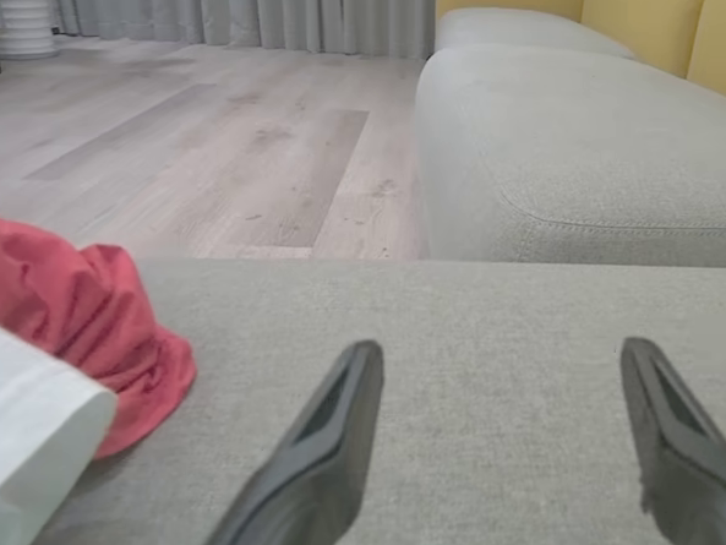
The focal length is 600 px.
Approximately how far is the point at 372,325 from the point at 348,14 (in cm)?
348.4

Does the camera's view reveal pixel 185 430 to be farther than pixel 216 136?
No

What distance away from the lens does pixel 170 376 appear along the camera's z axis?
0.242 metres

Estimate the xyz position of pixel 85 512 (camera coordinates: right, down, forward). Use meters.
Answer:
(-0.080, 0.071, 0.191)

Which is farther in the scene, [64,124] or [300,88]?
[300,88]

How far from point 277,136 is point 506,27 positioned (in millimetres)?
817

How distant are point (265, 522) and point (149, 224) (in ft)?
4.473

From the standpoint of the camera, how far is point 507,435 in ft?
0.670

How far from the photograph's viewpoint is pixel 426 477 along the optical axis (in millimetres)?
190

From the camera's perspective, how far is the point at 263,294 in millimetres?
320

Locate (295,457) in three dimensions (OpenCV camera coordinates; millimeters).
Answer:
(-8, 24, 80)

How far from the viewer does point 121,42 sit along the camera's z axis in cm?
353.3

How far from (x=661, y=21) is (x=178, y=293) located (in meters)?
1.719

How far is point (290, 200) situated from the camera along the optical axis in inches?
58.22

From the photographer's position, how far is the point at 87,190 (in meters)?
1.543

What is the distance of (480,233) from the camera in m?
0.591

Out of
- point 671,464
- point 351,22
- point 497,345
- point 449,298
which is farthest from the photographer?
point 351,22

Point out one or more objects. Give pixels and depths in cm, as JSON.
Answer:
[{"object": "wood floor", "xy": [143, 137], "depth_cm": 193.7}]
